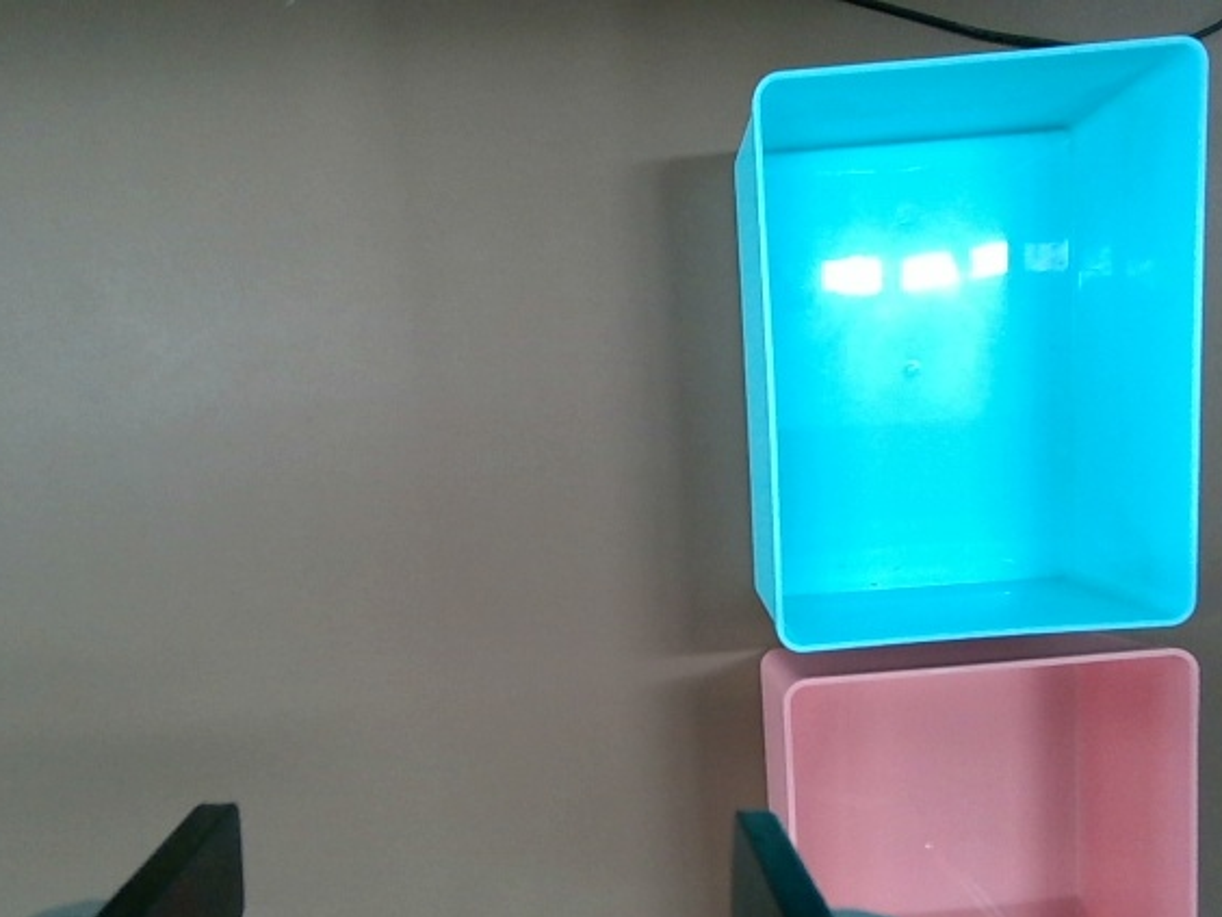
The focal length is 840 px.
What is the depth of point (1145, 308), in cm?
49.9
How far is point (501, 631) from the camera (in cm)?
58.8
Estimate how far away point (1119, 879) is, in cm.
56.3
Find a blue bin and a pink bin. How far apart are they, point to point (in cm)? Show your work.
Blue bin: pixel (973, 228), depth ≈ 55.3 cm
Pink bin: pixel (1004, 803), depth ≈ 59.5 cm
Difference in the image plane ≈ 39.9 cm
Depth difference = 59.5 − 55.3 = 4.2 cm
Total distance = √(difference in the image plane² + depth difference²) = √(39.9² + 4.2²) = 40.1 cm
